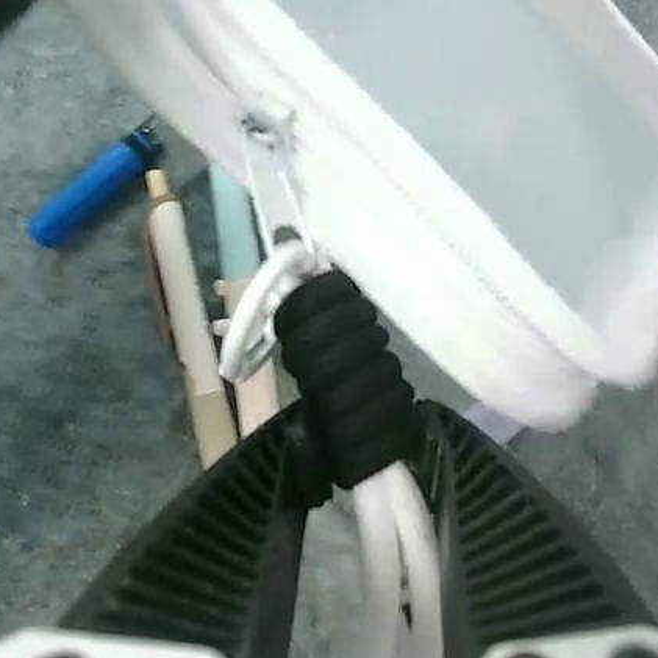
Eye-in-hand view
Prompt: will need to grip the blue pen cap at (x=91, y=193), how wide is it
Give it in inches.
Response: 0.5in

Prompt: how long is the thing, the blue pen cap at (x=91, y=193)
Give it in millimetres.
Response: 50mm

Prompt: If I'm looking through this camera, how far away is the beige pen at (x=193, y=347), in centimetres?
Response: 21.6cm

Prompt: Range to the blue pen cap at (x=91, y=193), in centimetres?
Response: 22.9cm

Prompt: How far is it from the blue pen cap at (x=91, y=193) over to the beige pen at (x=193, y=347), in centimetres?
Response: 6.3cm

